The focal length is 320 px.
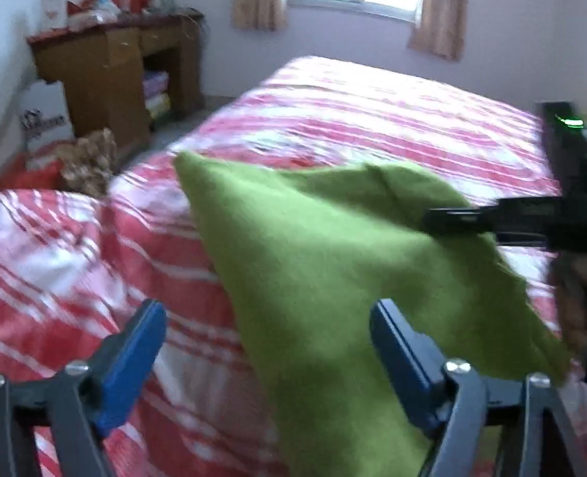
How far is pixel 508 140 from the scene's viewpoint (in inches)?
25.30

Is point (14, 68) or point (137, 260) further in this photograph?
point (14, 68)

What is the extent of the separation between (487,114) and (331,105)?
64.4 cm

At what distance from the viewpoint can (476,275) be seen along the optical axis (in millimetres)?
182

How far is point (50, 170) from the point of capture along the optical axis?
1056mm

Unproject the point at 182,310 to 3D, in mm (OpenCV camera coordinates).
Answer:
(-73, 49, 199)

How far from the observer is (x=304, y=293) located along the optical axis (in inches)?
6.12

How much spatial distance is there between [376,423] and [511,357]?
0.096 metres

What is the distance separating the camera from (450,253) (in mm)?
196

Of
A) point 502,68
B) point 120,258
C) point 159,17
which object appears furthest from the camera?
point 502,68

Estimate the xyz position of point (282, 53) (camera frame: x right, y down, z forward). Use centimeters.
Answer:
(-5.7, -130.0, 195.0)

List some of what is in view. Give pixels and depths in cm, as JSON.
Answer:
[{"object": "cluttered wooden desk", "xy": [114, 75], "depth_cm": 115.9}, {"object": "red-checked bed", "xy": [351, 116], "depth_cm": 55.2}]

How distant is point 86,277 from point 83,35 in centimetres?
147.3

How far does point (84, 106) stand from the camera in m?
1.201

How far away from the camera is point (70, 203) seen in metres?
0.287

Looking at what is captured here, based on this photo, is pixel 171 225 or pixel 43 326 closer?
pixel 43 326

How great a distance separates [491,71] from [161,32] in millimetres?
2220

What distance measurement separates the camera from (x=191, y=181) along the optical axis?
21.9cm
